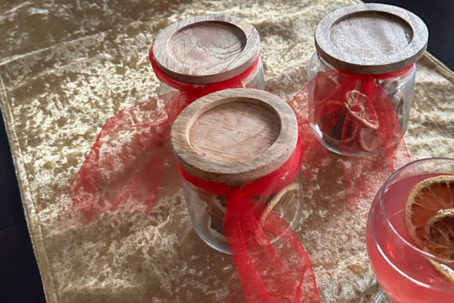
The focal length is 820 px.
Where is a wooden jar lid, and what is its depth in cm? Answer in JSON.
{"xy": [235, 136], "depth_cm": 61.0}
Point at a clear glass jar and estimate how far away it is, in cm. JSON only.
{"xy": [215, 210], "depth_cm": 64.3}
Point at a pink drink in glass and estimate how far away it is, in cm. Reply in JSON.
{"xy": [417, 267], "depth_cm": 53.1}
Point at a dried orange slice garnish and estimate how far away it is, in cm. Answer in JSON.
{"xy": [443, 200], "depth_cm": 56.5}
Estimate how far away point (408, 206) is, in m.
0.56
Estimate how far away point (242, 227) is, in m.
0.61
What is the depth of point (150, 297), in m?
0.64
